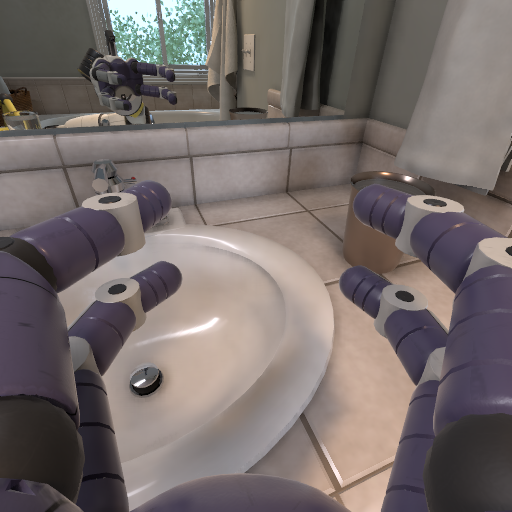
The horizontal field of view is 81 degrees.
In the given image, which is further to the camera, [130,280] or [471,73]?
[471,73]

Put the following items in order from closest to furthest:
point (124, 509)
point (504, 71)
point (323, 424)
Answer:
point (124, 509) → point (323, 424) → point (504, 71)

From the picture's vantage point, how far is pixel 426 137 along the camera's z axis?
1.404 ft

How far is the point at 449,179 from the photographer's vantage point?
0.42 m

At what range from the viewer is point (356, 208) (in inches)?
7.06

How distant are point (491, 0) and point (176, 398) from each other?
0.62 m

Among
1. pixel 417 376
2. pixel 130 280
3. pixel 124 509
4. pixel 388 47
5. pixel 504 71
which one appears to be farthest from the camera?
pixel 388 47

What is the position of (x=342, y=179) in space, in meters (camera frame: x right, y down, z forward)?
(0.204, -0.180, 0.697)

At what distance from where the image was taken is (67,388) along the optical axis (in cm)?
6.7

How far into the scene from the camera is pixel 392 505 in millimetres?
94

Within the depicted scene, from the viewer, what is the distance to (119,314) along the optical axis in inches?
6.58

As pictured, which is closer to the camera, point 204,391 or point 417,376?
point 417,376

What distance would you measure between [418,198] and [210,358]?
0.38m

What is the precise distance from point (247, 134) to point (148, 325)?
1.260ft

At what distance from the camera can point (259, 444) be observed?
0.23m

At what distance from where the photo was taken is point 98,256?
0.13 m

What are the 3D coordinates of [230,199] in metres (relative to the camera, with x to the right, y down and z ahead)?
(-0.053, -0.118, 0.618)

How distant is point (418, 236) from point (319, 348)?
0.19 m

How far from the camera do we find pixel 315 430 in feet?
0.82

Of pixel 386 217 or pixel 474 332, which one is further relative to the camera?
pixel 386 217

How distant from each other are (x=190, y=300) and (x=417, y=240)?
41.8 cm

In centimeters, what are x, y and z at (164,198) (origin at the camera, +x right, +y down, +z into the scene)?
(-5.5, -3.5, 17.8)

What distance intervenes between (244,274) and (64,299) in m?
0.27
